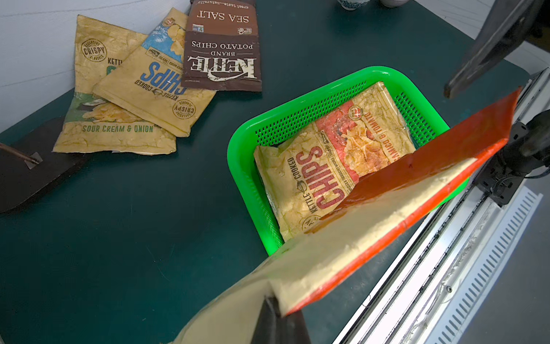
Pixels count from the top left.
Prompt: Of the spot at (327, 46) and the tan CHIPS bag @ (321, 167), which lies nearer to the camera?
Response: the tan CHIPS bag @ (321, 167)

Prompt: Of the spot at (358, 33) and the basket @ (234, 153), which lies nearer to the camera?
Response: the basket @ (234, 153)

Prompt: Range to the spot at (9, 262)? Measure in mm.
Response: around 426 mm

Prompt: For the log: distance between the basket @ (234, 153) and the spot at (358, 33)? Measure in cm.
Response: around 46.4 cm

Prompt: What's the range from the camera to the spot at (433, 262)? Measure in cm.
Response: around 43.3 cm

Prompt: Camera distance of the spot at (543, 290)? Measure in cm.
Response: around 42.0 cm

